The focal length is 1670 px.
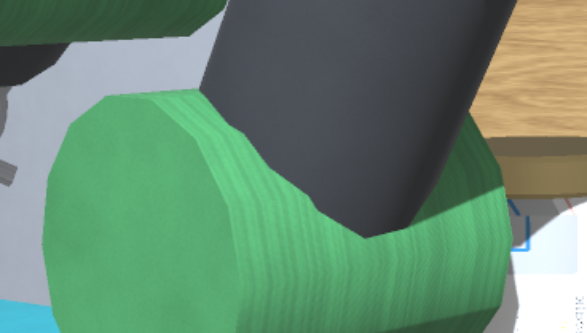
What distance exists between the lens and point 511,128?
237.6 centimetres

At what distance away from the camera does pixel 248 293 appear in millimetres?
471

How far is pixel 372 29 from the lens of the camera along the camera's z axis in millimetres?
460

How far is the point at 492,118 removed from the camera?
2.395 meters

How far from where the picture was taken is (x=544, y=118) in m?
2.341

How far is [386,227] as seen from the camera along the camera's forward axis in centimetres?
50.4

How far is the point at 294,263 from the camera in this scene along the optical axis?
0.482 m
